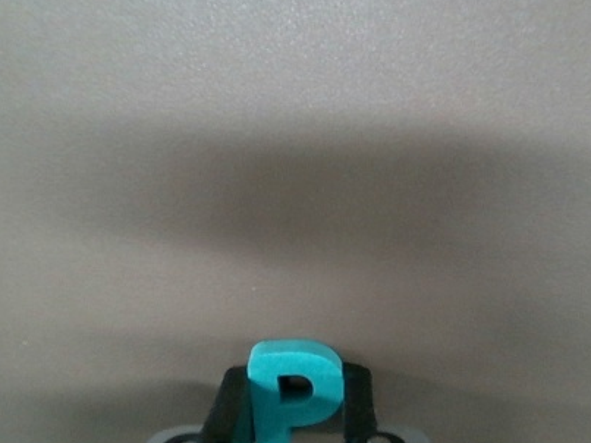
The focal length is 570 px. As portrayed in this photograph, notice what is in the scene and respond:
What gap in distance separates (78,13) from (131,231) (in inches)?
2.16

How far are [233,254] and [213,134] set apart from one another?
0.103ft

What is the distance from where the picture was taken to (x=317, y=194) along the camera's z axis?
0.145 metres

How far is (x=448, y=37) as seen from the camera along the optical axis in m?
0.133

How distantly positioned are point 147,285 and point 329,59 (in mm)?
75

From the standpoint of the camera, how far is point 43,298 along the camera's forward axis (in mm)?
156

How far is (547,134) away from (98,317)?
4.96 inches

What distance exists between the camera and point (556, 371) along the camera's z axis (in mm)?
153

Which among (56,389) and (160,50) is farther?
(56,389)

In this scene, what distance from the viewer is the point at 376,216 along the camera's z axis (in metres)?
0.145

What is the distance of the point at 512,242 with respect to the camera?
145 millimetres

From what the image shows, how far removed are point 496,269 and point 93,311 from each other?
0.352 feet

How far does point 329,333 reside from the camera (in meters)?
0.154

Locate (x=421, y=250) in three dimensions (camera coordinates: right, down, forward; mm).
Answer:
(33, 7, 147)

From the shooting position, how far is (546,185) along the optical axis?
0.141m

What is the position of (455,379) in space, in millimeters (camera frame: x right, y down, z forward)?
(44, 43, 155)

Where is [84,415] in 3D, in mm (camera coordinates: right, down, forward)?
(-58, 54, 164)

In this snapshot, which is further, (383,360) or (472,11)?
(383,360)

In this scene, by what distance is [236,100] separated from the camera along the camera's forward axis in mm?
140

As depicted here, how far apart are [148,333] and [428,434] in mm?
82
